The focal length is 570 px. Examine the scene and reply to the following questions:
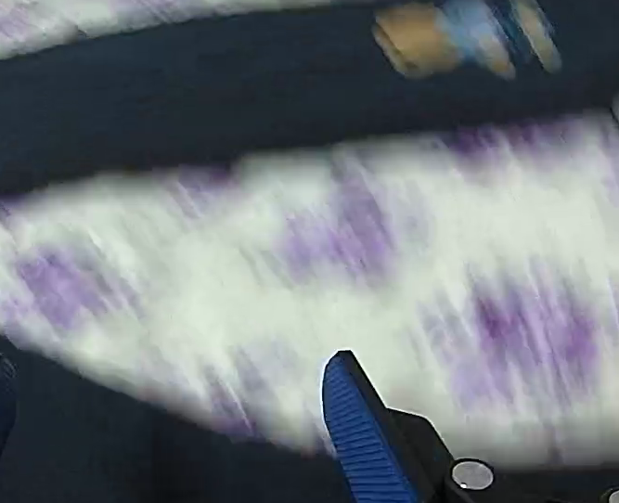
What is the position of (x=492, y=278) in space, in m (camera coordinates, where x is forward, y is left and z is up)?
(0.153, -0.051, -0.008)

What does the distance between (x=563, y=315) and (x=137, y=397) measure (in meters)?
0.117

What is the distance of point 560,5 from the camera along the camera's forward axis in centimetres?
24.0

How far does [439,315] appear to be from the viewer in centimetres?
14.9

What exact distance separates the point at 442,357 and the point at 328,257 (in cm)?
4.9

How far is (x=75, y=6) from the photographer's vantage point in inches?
14.52

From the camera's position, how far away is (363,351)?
14.8 centimetres

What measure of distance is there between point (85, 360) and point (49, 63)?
0.720 ft

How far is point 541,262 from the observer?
15.2 cm

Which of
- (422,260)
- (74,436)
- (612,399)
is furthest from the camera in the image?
(422,260)

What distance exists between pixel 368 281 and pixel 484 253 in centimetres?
3.5

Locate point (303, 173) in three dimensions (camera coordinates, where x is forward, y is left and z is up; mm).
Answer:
(200, 2, 27)

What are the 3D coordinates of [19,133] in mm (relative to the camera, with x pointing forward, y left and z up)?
(252, 141, 59)

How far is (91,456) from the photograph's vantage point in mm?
136

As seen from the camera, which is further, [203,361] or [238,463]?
[203,361]

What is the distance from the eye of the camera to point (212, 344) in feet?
0.521

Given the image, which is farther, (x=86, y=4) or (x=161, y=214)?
(x=86, y=4)

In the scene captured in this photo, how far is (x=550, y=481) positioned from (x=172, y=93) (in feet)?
0.714

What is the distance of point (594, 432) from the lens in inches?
4.58

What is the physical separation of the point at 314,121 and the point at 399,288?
0.087m

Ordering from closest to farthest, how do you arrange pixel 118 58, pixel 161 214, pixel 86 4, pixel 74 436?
1. pixel 74 436
2. pixel 161 214
3. pixel 118 58
4. pixel 86 4

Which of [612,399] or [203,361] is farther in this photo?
[203,361]

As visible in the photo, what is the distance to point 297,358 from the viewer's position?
15.0 cm
